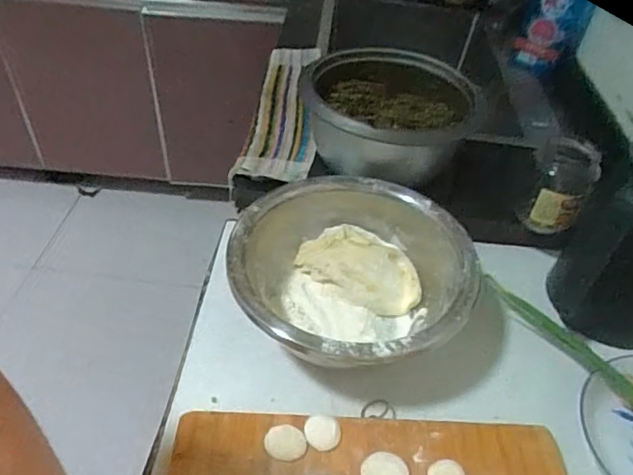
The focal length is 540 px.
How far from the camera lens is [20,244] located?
184.3cm

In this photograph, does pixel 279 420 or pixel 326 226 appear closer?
pixel 279 420

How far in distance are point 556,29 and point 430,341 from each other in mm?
758

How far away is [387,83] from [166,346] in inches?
45.12

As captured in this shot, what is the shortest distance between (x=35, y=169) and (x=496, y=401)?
70.80 inches

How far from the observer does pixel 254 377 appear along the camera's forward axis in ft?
1.945

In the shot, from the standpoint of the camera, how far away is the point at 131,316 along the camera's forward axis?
1652 mm

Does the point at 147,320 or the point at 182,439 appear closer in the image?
the point at 182,439

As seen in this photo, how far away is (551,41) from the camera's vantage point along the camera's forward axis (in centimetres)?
100.3

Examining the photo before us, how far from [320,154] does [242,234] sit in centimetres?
21.1

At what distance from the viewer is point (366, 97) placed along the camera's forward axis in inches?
31.74

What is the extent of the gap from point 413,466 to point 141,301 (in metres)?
1.331

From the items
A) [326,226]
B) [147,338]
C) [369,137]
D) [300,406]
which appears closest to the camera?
[300,406]

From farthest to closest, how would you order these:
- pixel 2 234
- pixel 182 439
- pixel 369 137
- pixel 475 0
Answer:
pixel 2 234, pixel 475 0, pixel 369 137, pixel 182 439

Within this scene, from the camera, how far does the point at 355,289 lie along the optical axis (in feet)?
2.145

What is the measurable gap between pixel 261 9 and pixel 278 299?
0.916m

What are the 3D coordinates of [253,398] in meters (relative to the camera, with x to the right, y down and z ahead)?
(-0.068, 0.174, 0.577)

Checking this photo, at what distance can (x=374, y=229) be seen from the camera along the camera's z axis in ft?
2.361

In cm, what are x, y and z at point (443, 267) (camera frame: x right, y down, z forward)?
(15.3, 3.6, 64.4)

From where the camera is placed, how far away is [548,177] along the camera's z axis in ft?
2.199

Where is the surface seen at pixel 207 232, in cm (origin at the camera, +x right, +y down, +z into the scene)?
(-35.0, -1.7, 171.1)

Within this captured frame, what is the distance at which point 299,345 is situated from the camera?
1.662ft

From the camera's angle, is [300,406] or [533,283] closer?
[300,406]
